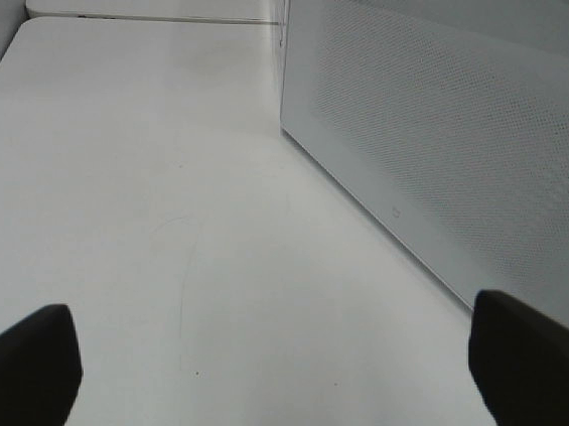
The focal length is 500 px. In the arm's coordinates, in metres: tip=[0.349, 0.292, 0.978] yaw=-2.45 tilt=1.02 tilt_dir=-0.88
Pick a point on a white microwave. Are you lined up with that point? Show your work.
White microwave: at (451, 111)
Spot straight below the gripper: below the image
Offset right in the image ~ 0.120 m
Offset up in the image ~ 0.215 m
Image right, in the arm's axes = (cos(yaw), sin(yaw)) = (cos(-2.45), sin(-2.45)) = (-0.770, -0.638)
Image up, in the arm's axes = (-sin(yaw), cos(yaw)) = (0.638, -0.770)
Move = offset right * image right + offset up * image up = 0.120 * (-0.770, -0.638) + 0.215 * (0.638, -0.770) = (0.045, -0.242) m
Target = tip + move = (0.349, 0.292) + (0.045, -0.242) = (0.394, 0.050) m
Length of the move = sqrt(0.045**2 + (-0.242)**2) = 0.246 m
Lined up (within 0.02 m)? 0.246 >= 0.02, so no
